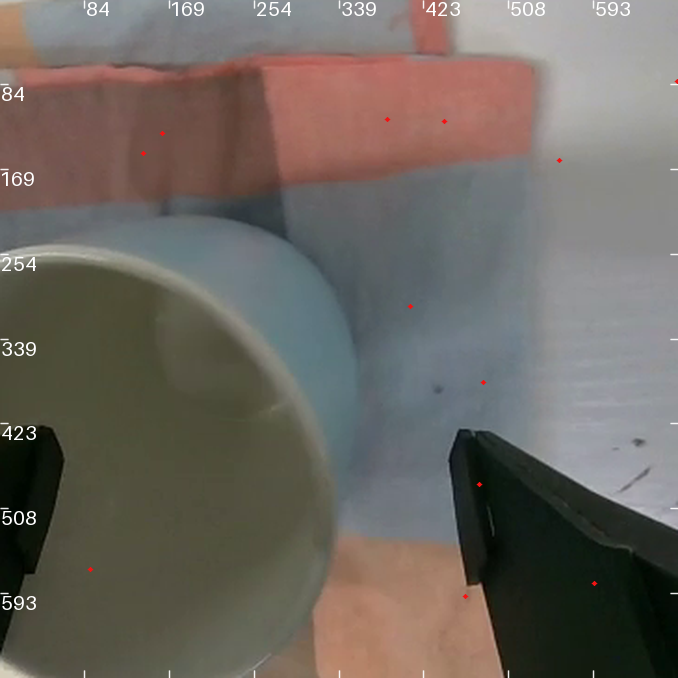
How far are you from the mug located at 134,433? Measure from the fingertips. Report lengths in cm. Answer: about 5.2 centimeters
